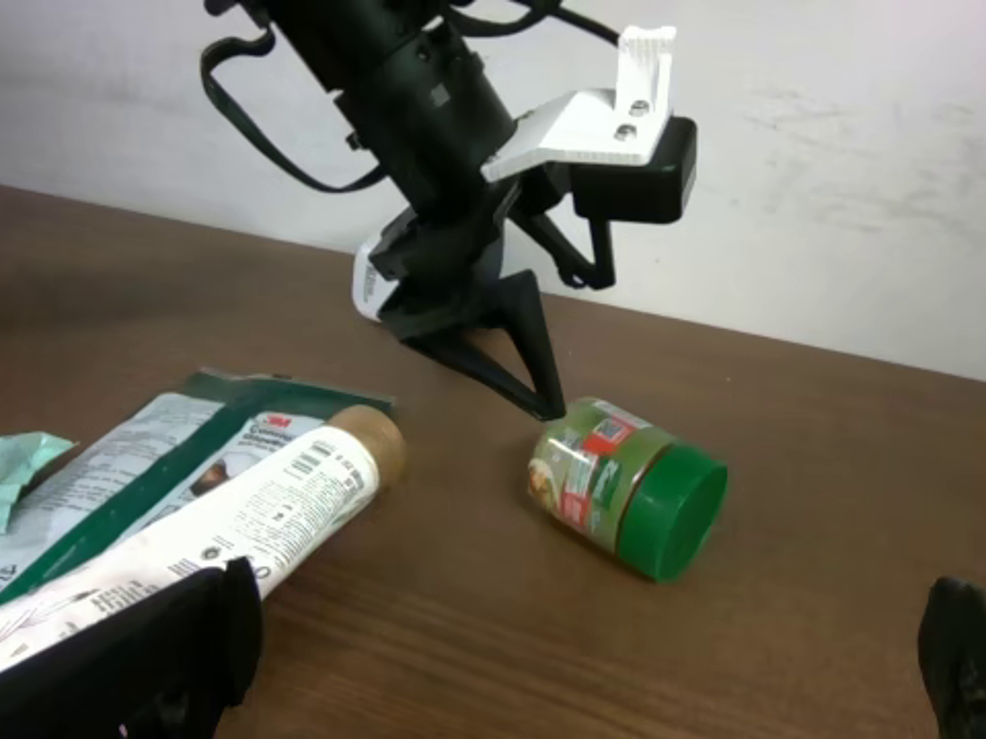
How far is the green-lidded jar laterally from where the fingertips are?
Looks like 2.4 cm to the right.
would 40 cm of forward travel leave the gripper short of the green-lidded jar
no
